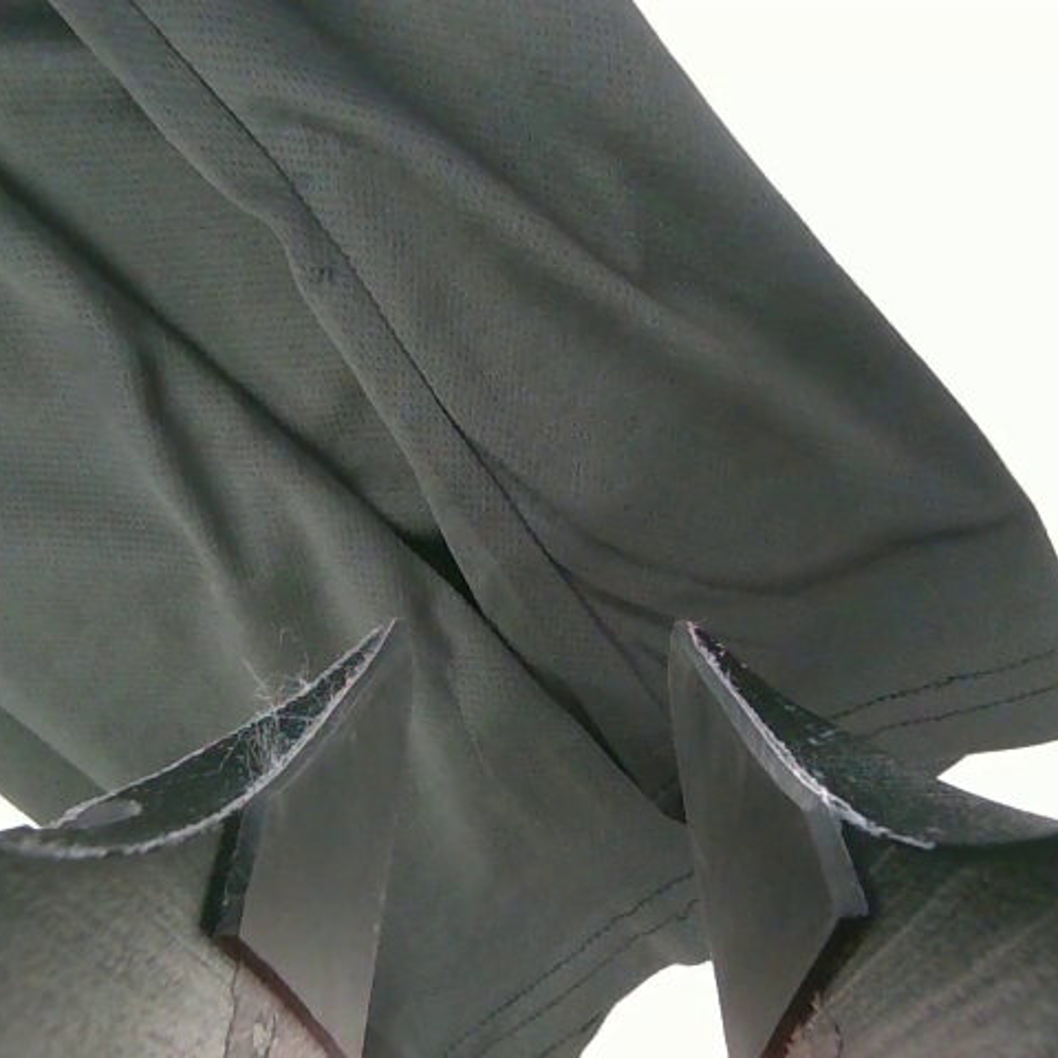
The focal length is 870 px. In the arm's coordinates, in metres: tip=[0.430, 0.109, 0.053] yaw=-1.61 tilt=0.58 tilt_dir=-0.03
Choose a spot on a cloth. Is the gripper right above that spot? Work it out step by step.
Cloth: pixel (285, 325)
Where the gripper would land: (540, 575)
Gap right in the picture ≈ -0.051 m
Gap up in the picture ≈ 0.053 m
Picture right, in the arm's axes = (cos(yaw), sin(yaw)) = (cos(-1.61), sin(-1.61)) = (-0.039, -0.999)
Picture up, in the arm's axes = (-sin(yaw), cos(yaw)) = (0.999, -0.039)
Move = gap right * picture right + gap up * picture up = -0.051 * (-0.039, -0.999) + 0.053 * (0.999, -0.039) = (0.055, 0.049) m
Target = tip + move = (0.430, 0.109) + (0.055, 0.049) = (0.485, 0.158) m
Length of the move = sqrt(0.055^2 + 0.049^2) = 0.074 m
Lined up (within 0.02 m)? 0.074 >= 0.02, so no
